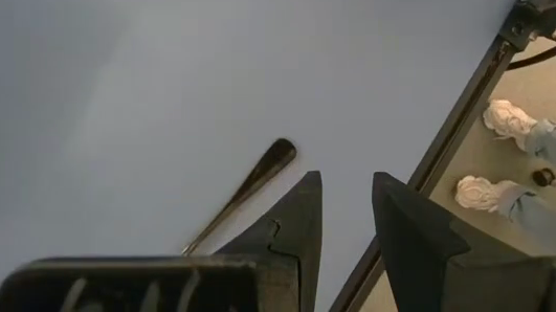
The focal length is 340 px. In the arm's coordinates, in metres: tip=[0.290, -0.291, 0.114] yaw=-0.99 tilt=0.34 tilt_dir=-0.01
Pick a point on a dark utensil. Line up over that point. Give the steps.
Dark utensil: pixel (279, 156)
Where the gripper would land: (299, 144)
Gap right in the picture ≈ -0.014 m
Gap up in the picture ≈ -0.008 m
Picture right, in the arm's axes = (cos(yaw), sin(yaw)) = (cos(-0.99), sin(-0.99)) = (0.549, -0.836)
Picture up, in the arm's axes = (-sin(yaw), cos(yaw)) = (0.836, 0.549)
Move = gap right · picture right + gap up · picture up = -0.014 · (0.549, -0.836) + (-0.008) · (0.836, 0.549) = (-0.014, 0.007) m
New position = tip + move = (0.290, -0.291) + (-0.014, 0.007) = (0.276, -0.284) m
Length of the move = √((-0.014)² + 0.007²) = 0.016 m
Already lined up (within 0.02 m)? 0.016 < 0.02, so yes
